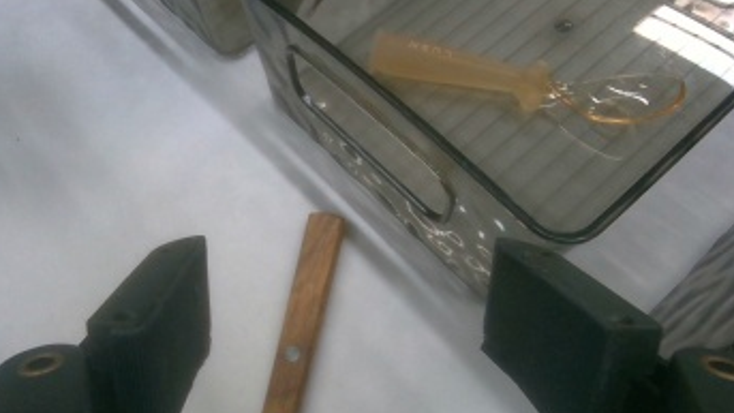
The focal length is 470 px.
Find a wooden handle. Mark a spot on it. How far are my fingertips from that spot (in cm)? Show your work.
Where the fingertips would meet: pixel (342, 262), depth ≈ 11.2 cm
Wooden handle: pixel (324, 236), depth ≈ 19.4 cm
Forward = object depth - fingertip depth = 19.4 - 11.2 = 8.2 cm
Right of the fingertips ≈ -0.1 cm
Down from the fingertips ≈ -0.6 cm
Straight-line distance = sqrt(forward^2 + right^2 + down^2) = sqrt(8.2^2 + (-0.1)^2 + (-0.6)^2) = 8.2 cm
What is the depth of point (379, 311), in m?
0.19
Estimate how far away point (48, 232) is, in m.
0.23
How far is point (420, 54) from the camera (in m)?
0.21
